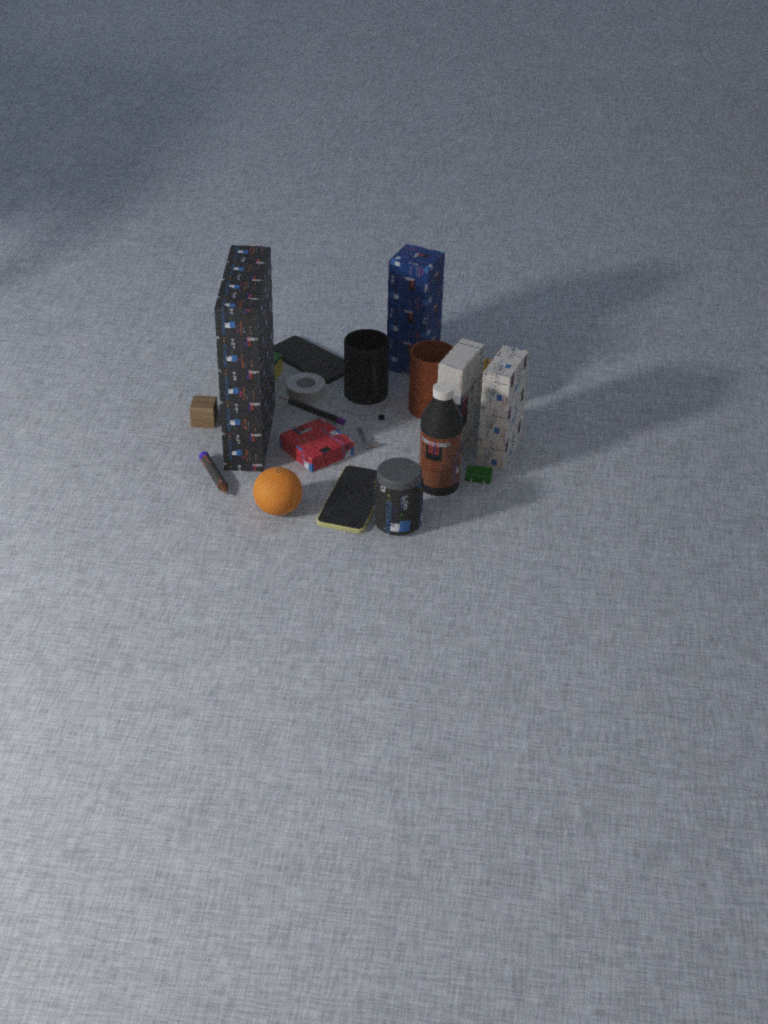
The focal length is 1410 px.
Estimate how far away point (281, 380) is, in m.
2.35
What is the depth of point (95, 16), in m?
3.81
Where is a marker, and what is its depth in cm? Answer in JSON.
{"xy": [214, 472], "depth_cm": 211.6}
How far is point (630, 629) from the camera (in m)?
1.88
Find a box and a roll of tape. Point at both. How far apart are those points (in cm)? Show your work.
Box: at (246, 357), depth ≈ 202.4 cm
Roll of tape: at (306, 387), depth ≈ 233.9 cm
Offset in the image plane ≈ 7.0 cm
Depth offset = 233.9 − 202.4 = 31.5 cm
Total distance = √(offset in the image plane² + depth offset²) = √(7.0² + 31.5²) = 32.3 cm
